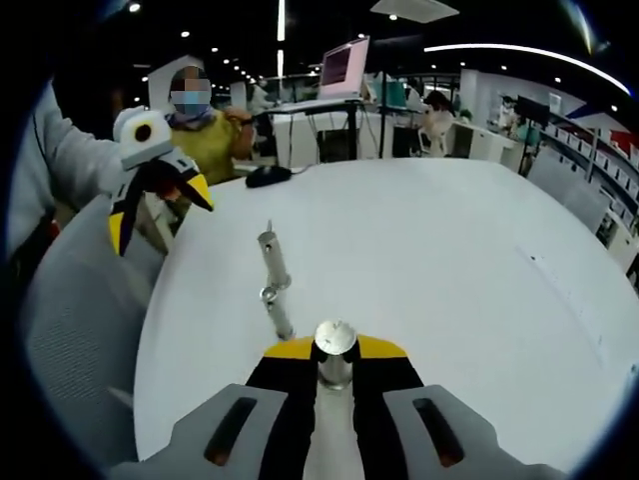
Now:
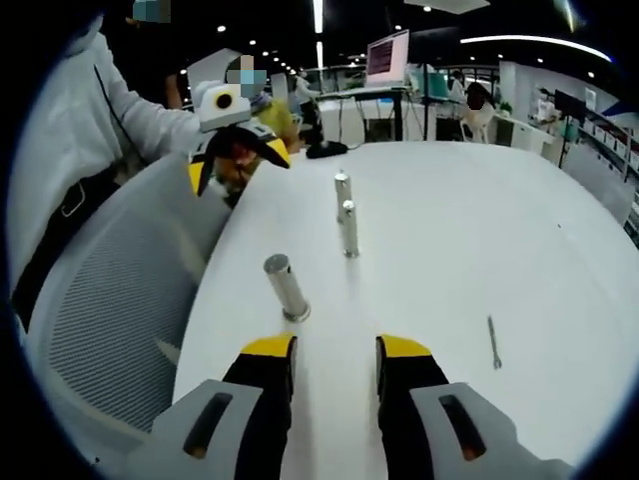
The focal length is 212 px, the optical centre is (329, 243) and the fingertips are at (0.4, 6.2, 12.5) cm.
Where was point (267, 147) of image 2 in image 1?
[188, 186]
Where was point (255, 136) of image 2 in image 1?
[177, 172]
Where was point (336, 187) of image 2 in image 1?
[263, 249]
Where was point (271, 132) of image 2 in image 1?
[193, 166]
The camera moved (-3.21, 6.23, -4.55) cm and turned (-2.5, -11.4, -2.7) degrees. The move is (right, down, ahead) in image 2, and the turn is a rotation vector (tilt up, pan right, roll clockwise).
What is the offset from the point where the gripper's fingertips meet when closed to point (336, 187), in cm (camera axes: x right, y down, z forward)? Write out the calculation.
Same point in image 1: (263, 249)
Lens distortion: small
Without the rotation = (263, 249) rotated by (2.5, 11.4, 2.7) degrees = (307, 238)
Disparity in y = 238 - 187 = 51 px
Pixels from centre = 238 - 243 = -5 px
Depth = (focal length × move down - pixels from centre × move ahead) / disparity = (212 × 6.23 - (-5) × (-4.55)) / 51 = (1320.76 - 22.75) / 51 = 1298.01 / 51 = 25.5 cm
Right of the camera ≈ 1.0 cm
Down from the camera ≈ -6.9 cm
Offset = (right, down, depth) - fingertips = (1.0, -6.9, 25.5) - (0.4, 6.2, 12.5) = (0.6, -13.1, 13.0) cm
Between the fingers? no
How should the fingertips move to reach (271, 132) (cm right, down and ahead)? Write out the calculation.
Same point in image 1: (193, 166)
Lens distortion: too large to triangulate
Depth ≈ 24.8 cm
Right of the camera ≈ -7.8 cm
Down from the camera ≈ -14.8 cm
Offset = (right, down, depth) - fingertips = (-7.8, -14.8, 24.8) - (0.4, 6.2, 12.5) = (-8.2, -21.0, 12.3) cm
Between the fingers? no
